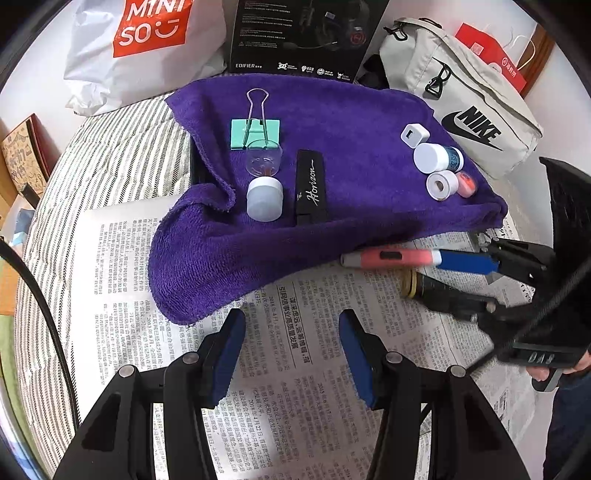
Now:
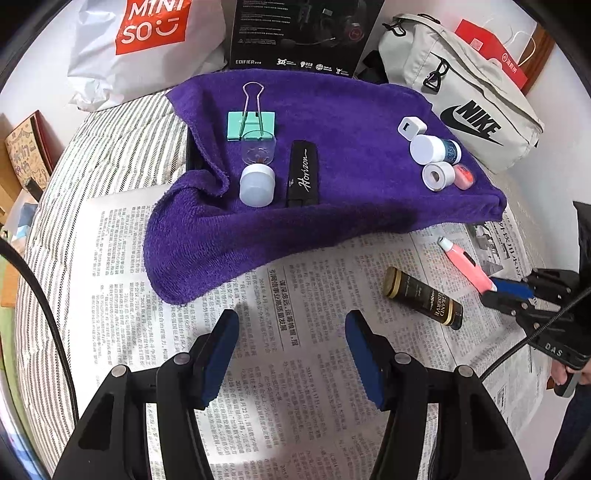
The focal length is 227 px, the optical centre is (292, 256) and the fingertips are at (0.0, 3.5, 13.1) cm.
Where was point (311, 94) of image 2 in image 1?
[315, 100]
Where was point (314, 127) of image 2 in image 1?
[319, 135]
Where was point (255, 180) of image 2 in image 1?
[263, 194]
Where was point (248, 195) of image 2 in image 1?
[256, 209]
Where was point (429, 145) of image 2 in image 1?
[433, 154]
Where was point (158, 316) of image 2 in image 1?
[166, 337]
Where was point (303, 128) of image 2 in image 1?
[308, 136]
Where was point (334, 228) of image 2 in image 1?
[342, 243]
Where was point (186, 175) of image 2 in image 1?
[191, 190]
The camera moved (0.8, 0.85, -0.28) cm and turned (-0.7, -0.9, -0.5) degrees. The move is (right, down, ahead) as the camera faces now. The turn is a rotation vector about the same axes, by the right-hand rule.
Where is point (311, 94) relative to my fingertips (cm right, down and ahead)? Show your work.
Same point in image 1: (315, 100)
Lens distortion: too large to triangulate
Depth by eye ≈ 22.4 cm
Right of the camera ≈ 2.4 cm
Down from the camera ≈ -19.8 cm
From the fingertips = (right, down, depth) − fingertips = (2.4, -19.8, 22.4) − (0.0, 3.5, 13.1) = (2.4, -23.3, 9.3) cm
Would the fingertips close on that exact spot? no
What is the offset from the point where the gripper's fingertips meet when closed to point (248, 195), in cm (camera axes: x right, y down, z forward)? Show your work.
Same point in image 1: (256, 209)
Lens distortion: small
Without the rotation = (256, 209) rotated by (0.7, 0.9, 0.5) degrees = (260, 206)
Shift in x = 260 − 248 = 12 px
Pixels from centre = 260 − 292 = -32 px
Depth = (focal length × move right − pixels from centre × move ahead) ÷ shift = (227 × 0.8 − (-32) × (-0.28)) ÷ 12 = (181.6 − 8.96) ÷ 12 = 172.64 ÷ 12 = 14.4 cm
Right of the camera ≈ -2.9 cm
Down from the camera ≈ -4.1 cm
From the fingertips = (right, down, depth) − fingertips = (-2.9, -4.1, 14.4) − (0.0, 3.5, 13.1) = (-2.9, -7.6, 1.3) cm
Would the fingertips close on that exact spot? no
